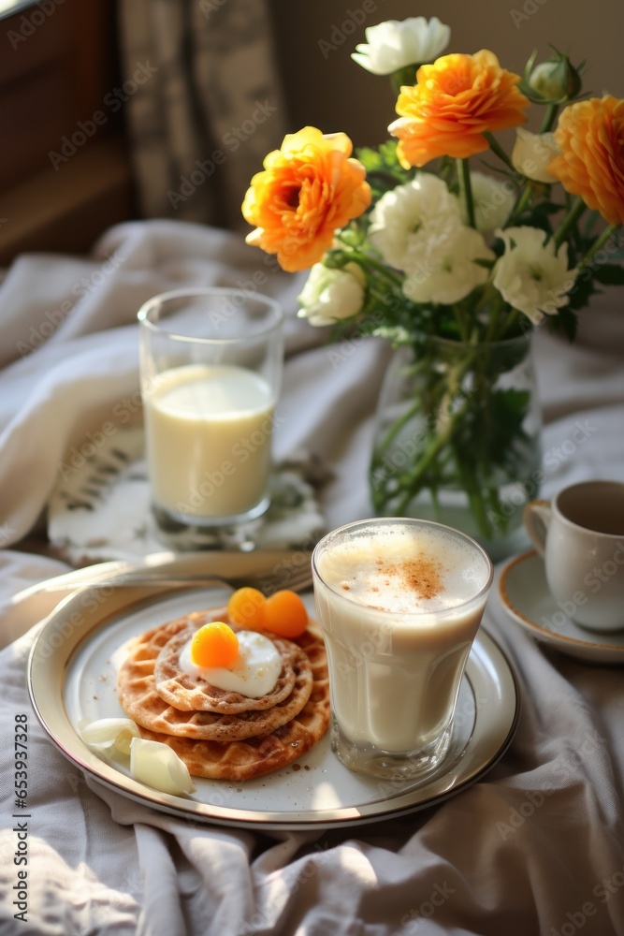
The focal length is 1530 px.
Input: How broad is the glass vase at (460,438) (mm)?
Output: 99 millimeters
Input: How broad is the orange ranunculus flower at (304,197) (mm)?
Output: 69 millimeters
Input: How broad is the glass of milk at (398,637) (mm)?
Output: 74 millimeters
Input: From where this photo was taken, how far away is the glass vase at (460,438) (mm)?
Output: 904 millimeters
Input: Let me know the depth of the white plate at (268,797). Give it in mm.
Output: 747 millimeters
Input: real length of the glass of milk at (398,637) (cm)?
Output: 12.9 centimeters
